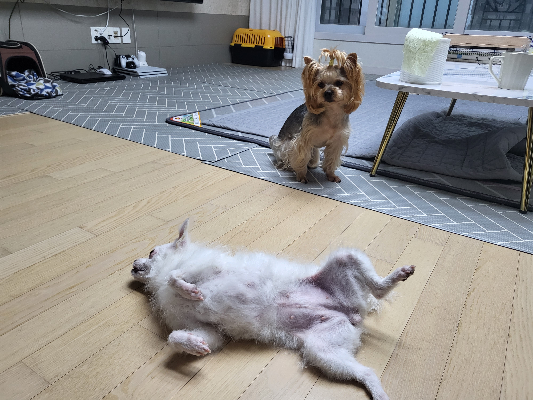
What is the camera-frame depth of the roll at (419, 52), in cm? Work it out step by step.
Edge pixels: (427, 30), (408, 72)
Real size across the view ≈ 14.1 cm
Size in the image = √((427 − 408)² + (72 − 30)²) = 46 px
Focal length ≈ 400 px
Depth = focal length × real size ÷ size in the image = 400 × 14.1 ÷ 46 = 122.6 cm
